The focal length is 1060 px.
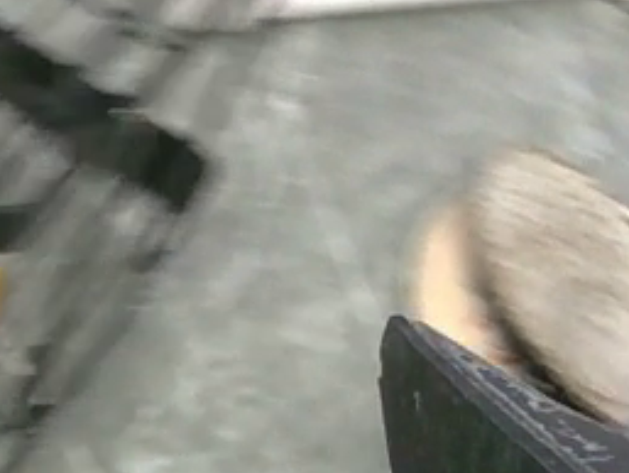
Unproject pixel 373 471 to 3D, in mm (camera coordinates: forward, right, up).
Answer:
(520, 25, -112)

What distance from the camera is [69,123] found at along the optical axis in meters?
0.519

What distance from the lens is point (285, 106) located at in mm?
637

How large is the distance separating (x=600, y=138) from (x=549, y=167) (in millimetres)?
119

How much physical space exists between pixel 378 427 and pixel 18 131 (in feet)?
0.794

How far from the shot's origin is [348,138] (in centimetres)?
64.3

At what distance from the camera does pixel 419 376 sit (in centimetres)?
13.6

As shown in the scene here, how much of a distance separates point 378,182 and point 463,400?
0.514 m

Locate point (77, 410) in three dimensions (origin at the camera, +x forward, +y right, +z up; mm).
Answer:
(478, -110, -80)

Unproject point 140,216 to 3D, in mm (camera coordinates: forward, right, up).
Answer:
(552, -93, 10)

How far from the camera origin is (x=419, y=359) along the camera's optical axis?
136mm

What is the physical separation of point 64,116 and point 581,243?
0.292 metres

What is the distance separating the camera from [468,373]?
122 mm

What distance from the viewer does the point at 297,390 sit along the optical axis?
53.0 centimetres

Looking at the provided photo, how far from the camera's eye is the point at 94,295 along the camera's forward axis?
0.512 m

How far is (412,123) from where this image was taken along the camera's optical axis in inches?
26.39

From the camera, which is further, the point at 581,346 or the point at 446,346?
the point at 581,346

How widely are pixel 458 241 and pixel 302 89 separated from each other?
133 millimetres

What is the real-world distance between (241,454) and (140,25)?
27.3 centimetres
